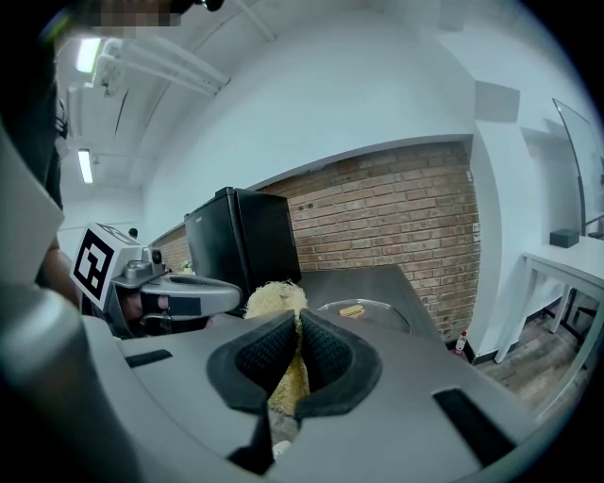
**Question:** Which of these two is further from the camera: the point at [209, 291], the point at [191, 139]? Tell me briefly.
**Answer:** Probably the point at [191, 139].

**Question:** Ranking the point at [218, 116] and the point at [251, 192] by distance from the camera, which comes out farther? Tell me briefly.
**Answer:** The point at [218, 116] is further.

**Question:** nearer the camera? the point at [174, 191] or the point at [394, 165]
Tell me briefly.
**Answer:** Should be the point at [394, 165].

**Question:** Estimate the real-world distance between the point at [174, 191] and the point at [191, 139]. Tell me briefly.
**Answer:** Looks like 72.5 cm.

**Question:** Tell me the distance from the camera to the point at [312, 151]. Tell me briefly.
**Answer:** I'd say 74.9 cm.

